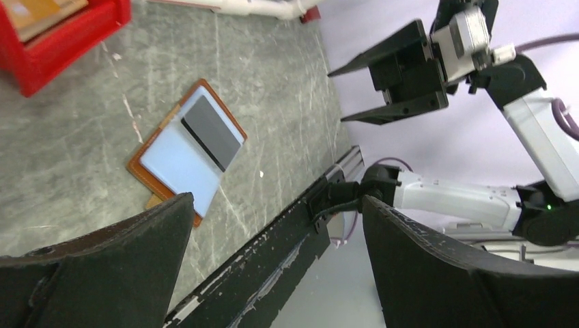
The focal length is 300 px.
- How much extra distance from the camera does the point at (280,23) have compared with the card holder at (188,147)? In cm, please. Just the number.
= 25.3
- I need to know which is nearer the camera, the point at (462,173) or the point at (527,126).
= point at (527,126)
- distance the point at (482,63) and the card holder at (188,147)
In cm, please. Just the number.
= 33.1
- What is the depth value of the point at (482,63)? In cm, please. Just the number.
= 30.9
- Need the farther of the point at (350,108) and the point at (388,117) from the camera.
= point at (350,108)
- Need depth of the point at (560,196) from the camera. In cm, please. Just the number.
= 43.1
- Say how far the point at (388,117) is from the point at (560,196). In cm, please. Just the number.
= 29.1
